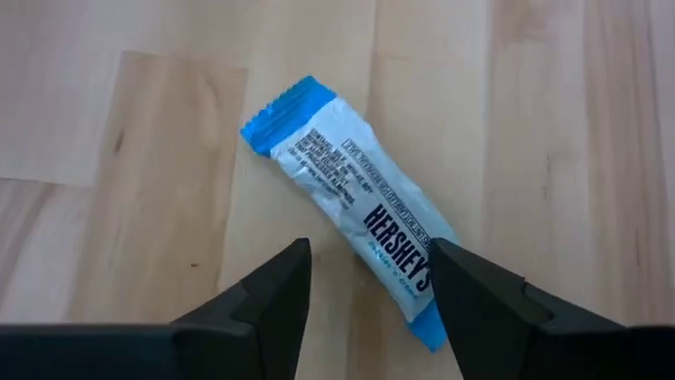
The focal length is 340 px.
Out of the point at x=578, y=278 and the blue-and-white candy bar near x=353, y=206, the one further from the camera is the point at x=578, y=278.
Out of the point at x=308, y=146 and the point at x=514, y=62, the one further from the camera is the point at x=514, y=62.
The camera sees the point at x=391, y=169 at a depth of 109mm.
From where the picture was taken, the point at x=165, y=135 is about 114mm away.
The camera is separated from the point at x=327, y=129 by 107mm.
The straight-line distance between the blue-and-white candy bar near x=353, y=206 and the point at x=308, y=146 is 23mm.
